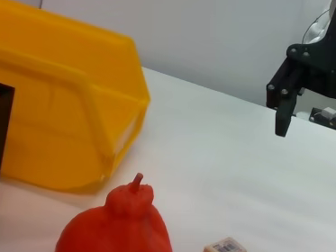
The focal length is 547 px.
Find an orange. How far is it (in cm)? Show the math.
Location: (117, 248)
Edges: (62, 233), (167, 233)
Apparent size = 167 - 62 = 105 px
Real size ≈ 7.2 cm
Distance from the camera = focal length × real size / apparent size = 547 × 7.2 / 105 = 37.5 cm
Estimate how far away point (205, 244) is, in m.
0.474
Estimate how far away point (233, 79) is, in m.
0.899
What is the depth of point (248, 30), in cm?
87.4
